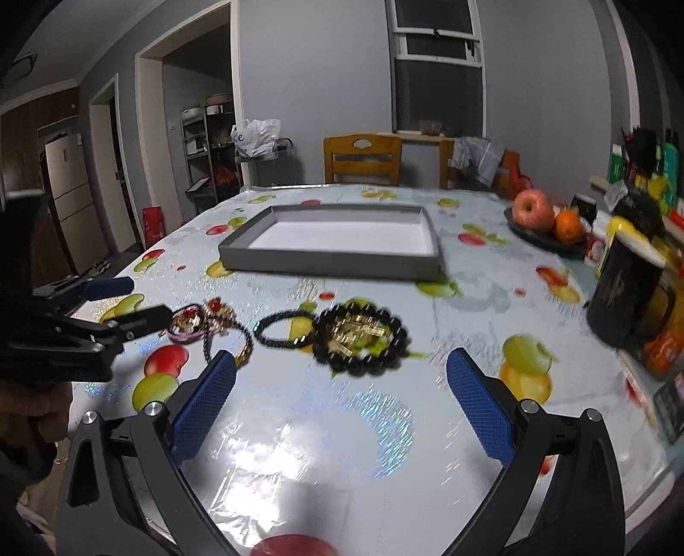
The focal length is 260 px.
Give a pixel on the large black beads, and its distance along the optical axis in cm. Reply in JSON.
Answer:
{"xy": [361, 338], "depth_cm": 23.5}

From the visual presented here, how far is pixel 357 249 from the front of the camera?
385 mm

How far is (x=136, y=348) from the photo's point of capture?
0.224 metres

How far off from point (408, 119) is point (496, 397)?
1557 millimetres

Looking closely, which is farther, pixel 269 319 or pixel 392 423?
pixel 269 319

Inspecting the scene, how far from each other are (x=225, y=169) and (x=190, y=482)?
9.344 ft

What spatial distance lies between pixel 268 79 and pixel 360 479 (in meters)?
1.754

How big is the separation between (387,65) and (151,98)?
208.7 cm

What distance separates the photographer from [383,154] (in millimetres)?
1211

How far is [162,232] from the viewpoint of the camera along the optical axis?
6.531ft

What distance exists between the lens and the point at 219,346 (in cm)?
23.3

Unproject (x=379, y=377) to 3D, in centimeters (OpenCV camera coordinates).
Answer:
(3.2, 7.7, 19.8)

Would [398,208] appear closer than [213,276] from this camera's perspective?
No

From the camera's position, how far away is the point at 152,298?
0.306 meters

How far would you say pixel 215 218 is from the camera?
0.583 m

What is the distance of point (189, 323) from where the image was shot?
24.9cm

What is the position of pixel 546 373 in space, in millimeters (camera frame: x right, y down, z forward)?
(188, 84, 172)

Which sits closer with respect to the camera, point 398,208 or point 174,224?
point 398,208
